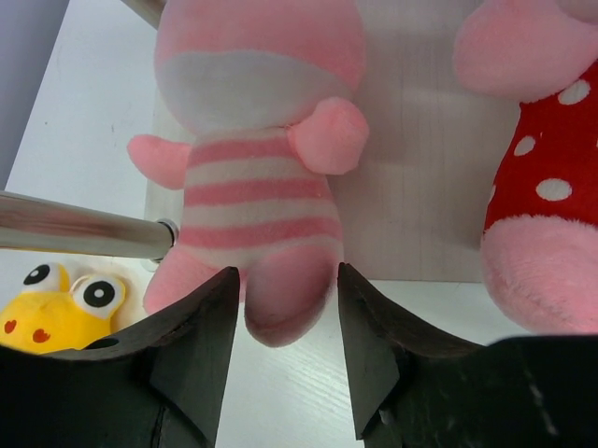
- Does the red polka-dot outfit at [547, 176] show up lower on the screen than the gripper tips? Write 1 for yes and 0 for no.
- 0
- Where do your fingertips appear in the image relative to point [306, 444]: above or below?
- above
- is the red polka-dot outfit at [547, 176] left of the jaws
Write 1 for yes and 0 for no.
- 0
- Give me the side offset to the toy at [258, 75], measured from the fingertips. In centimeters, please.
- 1.1 cm left
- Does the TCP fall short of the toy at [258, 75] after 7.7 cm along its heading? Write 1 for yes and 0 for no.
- 0
